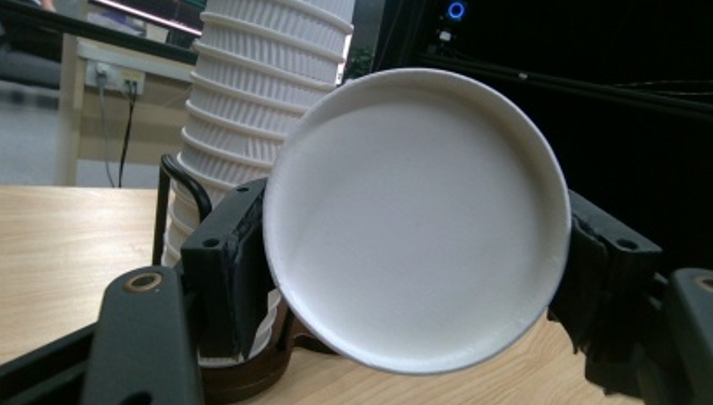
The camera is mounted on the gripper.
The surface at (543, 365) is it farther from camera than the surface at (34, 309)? Yes.
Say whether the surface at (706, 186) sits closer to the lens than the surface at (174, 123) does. Yes.
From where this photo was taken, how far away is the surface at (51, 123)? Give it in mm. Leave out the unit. 2630
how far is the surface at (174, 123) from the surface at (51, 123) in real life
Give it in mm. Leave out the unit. 1835
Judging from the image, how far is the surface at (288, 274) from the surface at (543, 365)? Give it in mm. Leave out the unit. 366
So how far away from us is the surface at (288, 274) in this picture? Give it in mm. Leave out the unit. 84
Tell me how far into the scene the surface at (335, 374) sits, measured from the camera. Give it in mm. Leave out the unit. 273
